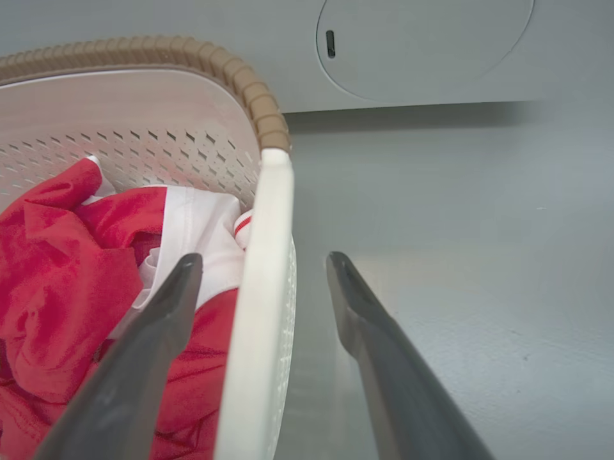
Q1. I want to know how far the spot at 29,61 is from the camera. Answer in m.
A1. Approx. 0.146 m

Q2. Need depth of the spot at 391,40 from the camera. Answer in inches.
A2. Approx. 8.0 in

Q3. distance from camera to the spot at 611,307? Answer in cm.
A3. Approx. 19.9 cm

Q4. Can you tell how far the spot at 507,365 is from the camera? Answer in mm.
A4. Approx. 195 mm

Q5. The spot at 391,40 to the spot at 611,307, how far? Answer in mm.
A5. Approx. 211 mm

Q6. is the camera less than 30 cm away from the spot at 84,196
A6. Yes

